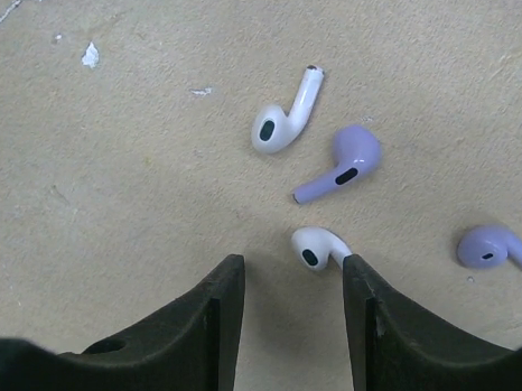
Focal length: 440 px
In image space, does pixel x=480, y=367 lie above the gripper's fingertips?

nope

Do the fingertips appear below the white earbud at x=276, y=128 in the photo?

yep

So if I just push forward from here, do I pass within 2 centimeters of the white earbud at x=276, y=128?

nope

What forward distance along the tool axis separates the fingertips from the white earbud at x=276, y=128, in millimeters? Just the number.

23

